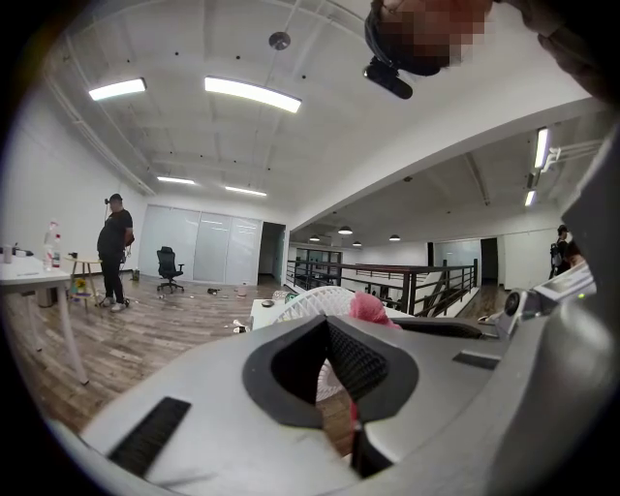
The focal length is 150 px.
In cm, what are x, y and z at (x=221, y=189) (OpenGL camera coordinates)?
(-352.0, 178.6, -425.2)

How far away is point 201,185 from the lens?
3928 mm

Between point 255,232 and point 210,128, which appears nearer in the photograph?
point 210,128

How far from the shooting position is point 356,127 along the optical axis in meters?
2.244

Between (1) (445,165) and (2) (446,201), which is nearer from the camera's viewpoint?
(1) (445,165)

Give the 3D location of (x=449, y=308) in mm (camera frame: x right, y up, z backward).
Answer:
(2495, -1339, -2153)

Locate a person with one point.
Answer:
(114, 248)

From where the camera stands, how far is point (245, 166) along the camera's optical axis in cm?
378.1

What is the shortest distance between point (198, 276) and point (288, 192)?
4.289 metres

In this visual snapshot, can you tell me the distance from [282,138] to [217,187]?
3.095 metres

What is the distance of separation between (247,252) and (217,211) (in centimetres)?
173.3

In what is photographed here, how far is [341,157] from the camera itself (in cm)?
268.2

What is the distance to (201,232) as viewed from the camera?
392.9 centimetres

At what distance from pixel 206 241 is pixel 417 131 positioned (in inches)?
226.59

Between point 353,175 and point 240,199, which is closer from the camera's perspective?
point 353,175

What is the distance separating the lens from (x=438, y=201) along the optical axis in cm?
398.4

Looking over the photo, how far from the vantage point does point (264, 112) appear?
6.913ft

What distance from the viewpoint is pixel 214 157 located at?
3212 mm
